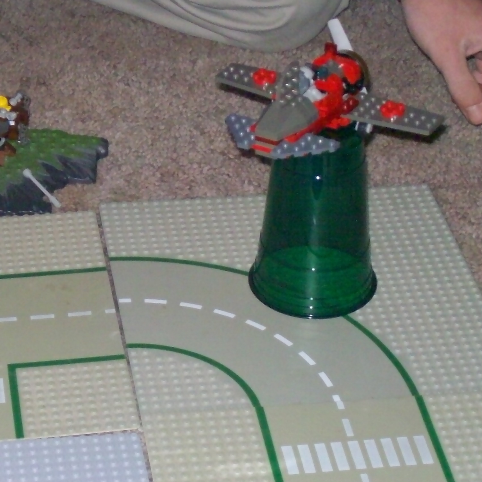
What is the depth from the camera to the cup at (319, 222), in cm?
114.5
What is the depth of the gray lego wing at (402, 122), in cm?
108.4
